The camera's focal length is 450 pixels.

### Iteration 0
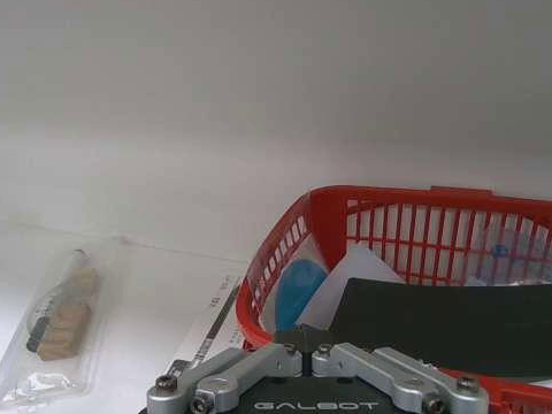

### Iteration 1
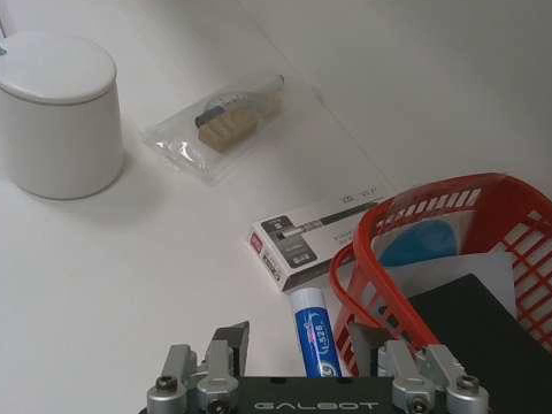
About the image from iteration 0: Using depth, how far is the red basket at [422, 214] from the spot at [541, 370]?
0.152 metres

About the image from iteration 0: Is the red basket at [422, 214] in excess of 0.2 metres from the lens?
yes

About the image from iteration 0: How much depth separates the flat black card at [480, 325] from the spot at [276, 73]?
0.067 metres

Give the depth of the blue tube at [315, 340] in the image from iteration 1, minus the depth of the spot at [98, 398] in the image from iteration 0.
-0.157 metres

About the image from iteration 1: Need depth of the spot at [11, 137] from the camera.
0.325 metres

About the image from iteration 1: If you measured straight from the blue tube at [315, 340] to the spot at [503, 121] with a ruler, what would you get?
0.262 metres

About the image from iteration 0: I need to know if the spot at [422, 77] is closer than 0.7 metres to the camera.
yes

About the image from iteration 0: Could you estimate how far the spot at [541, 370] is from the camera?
0.234 metres

